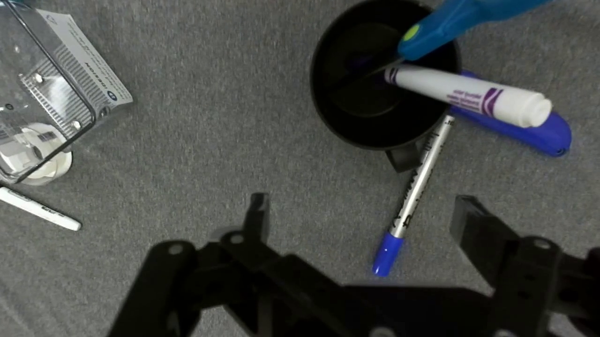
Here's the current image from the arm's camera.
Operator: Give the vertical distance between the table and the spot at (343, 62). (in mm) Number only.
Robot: 32
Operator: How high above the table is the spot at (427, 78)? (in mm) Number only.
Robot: 112
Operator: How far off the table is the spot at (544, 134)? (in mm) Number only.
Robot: 20
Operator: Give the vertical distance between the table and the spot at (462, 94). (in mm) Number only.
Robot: 133
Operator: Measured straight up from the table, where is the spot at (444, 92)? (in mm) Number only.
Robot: 123
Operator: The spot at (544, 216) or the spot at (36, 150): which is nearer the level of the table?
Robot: spot at (544, 216)
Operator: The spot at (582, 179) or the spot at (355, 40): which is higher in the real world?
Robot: spot at (355, 40)
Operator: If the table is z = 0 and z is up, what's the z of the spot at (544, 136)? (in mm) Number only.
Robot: 20
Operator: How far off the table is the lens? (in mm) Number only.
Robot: 306
